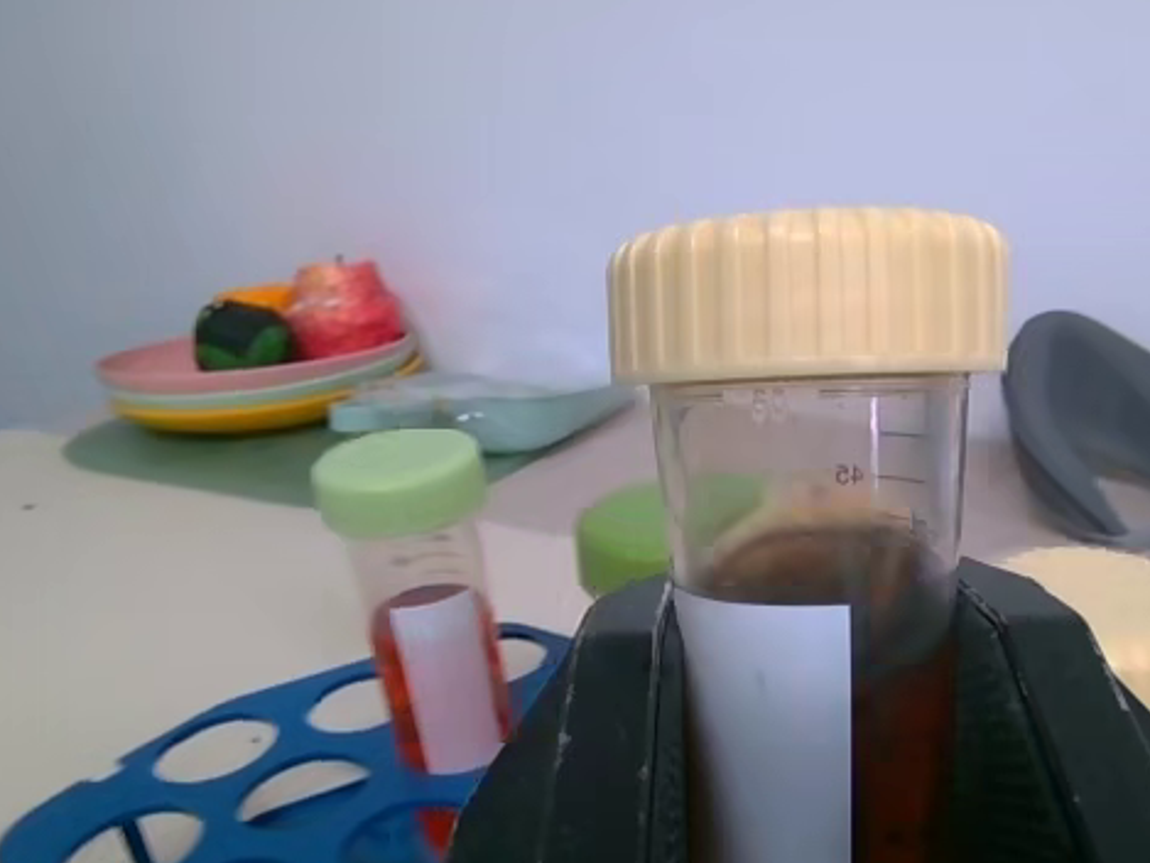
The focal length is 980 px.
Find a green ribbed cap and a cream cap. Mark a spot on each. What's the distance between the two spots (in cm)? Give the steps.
Green ribbed cap: pixel (396, 484), depth: about 19.3 cm
Cream cap: pixel (825, 290), depth: about 6.8 cm
Gap in the image plane: about 6.9 cm
Depth gap = 19.3 - 6.8 = 12.5 cm
Total distance = sqrt(gap in the image plane^2 + depth gap^2) = sqrt(6.9^2 + 12.5^2) = 14.3 cm
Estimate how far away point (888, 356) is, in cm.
6.9
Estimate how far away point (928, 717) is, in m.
0.077
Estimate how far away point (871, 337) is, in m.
0.069
